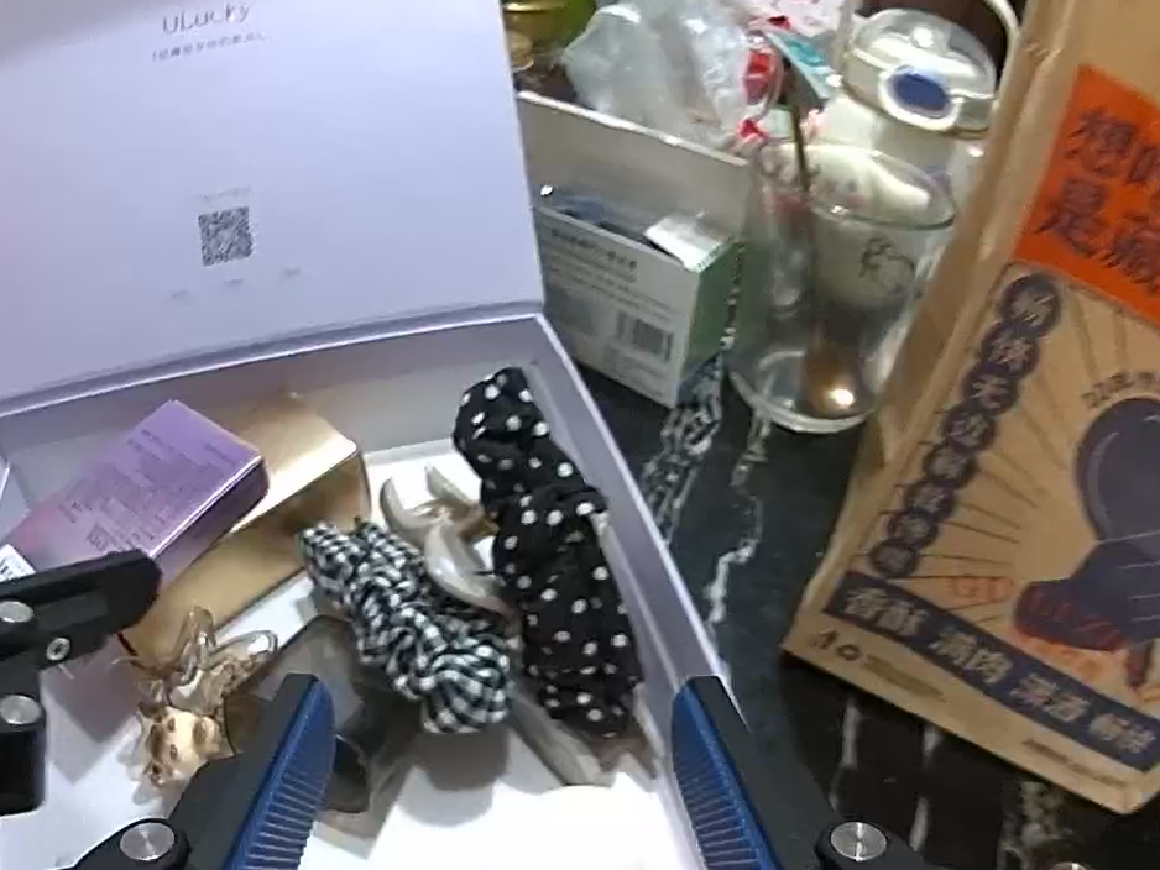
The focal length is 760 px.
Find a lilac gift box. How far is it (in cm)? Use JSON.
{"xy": [240, 167], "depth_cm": 24.4}
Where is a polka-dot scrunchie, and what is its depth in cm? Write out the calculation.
Location: (576, 646)
Edge pixels: (498, 372), (609, 735)
Size in pixels = √((609 − 498)² + (735 − 372)²) = 380 px
Real size ≈ 9.8 cm
Depth = focal length × real size / size in pixels = 760 × 9.8 / 380 = 19.6 cm
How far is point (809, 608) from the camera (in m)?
0.22
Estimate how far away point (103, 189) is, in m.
0.23
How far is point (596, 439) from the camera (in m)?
0.24
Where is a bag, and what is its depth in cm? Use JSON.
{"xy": [1071, 456], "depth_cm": 14.4}
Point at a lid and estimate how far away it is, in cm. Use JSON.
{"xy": [233, 83], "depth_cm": 23.7}
